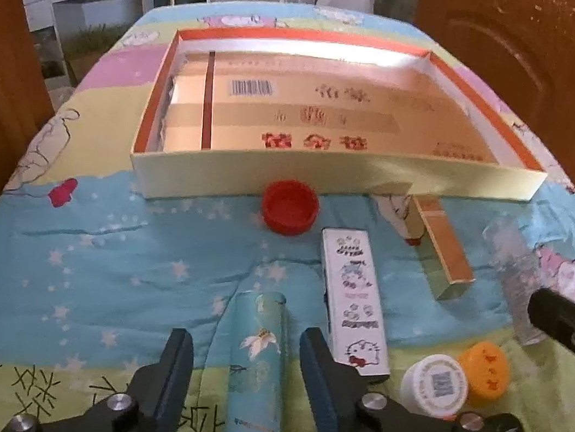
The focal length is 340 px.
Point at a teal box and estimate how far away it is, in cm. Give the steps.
Pixel: (258, 388)
Edge pixels: (227, 386), (284, 389)
Size in pixels = sqrt((284 - 227)**2 + (389 - 386)**2) = 57 px
Real size ~ 2.2 cm
Depth = focal length * real size / size in pixels = 340 * 2.2 / 57 = 13.1 cm
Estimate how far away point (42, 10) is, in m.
1.154
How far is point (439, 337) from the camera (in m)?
0.141
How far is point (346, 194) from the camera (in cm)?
19.5
